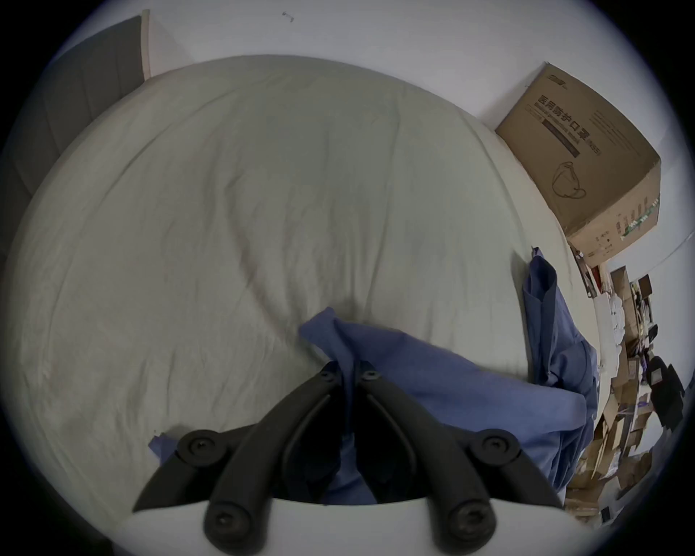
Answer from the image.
the surface at (505, 276) vs the surface at (344, 118) nearer camera:
The surface at (505, 276)
3D distance between the surface at (193, 370) and the surface at (290, 356):
54mm
depth reading for the surface at (352, 222):
141mm
camera-to-surface at (263, 282) distance:
109mm
spatial distance the surface at (510, 278) to the surface at (505, 276):
12mm
the surface at (193, 370) camera distance:
80mm
camera proximity the surface at (290, 356) vs the surface at (510, 278):
The surface at (290, 356)
